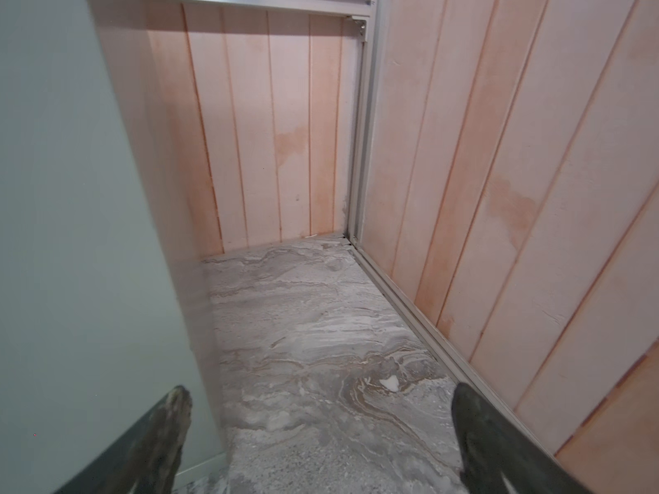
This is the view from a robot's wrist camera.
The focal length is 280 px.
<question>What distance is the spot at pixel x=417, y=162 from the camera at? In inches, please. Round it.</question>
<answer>17 inches</answer>
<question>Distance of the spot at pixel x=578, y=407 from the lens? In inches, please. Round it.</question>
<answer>11 inches</answer>
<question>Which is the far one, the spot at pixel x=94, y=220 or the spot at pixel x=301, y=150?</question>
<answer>The spot at pixel x=301, y=150</answer>
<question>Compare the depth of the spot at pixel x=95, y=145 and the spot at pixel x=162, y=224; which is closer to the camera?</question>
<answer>The spot at pixel x=95, y=145</answer>
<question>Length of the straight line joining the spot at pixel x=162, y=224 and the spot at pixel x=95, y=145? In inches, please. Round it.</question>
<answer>2 inches</answer>
